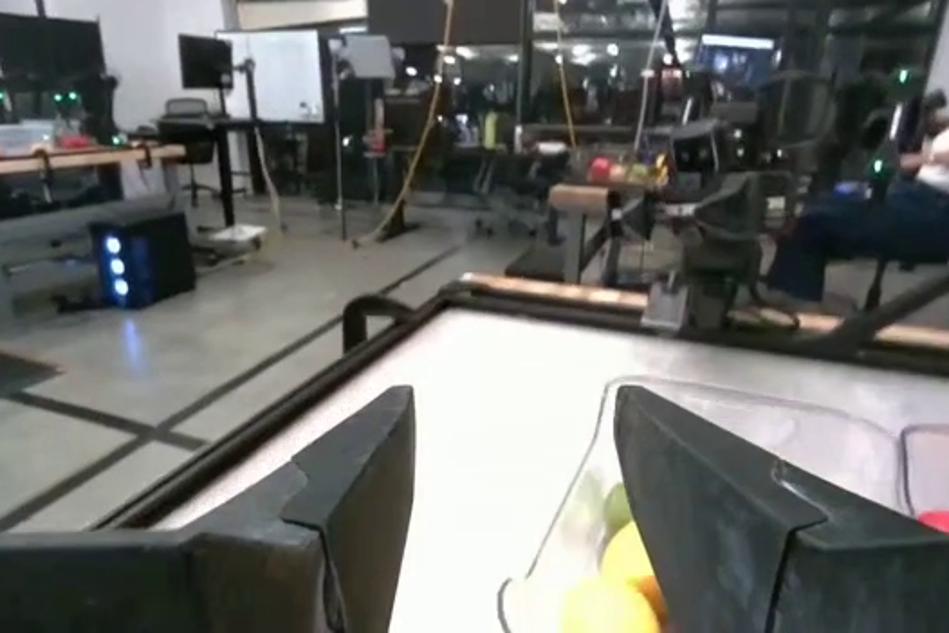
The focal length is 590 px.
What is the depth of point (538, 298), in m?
0.889
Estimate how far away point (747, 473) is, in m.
0.070
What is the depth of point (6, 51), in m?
3.429
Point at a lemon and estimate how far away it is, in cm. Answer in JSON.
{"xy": [607, 606], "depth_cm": 29.6}
